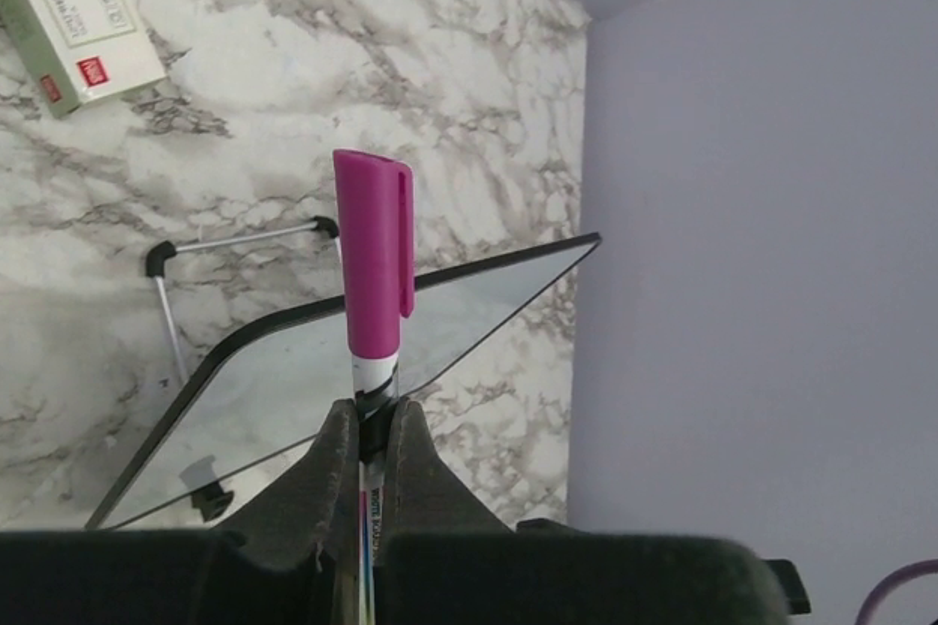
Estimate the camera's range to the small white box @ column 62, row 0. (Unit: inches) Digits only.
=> 12.4
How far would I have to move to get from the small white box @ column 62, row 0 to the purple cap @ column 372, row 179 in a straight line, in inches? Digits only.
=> 11.4
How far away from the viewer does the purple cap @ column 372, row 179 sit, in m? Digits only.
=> 0.118
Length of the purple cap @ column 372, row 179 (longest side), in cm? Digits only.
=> 4.0
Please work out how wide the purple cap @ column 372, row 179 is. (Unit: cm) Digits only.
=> 1.4
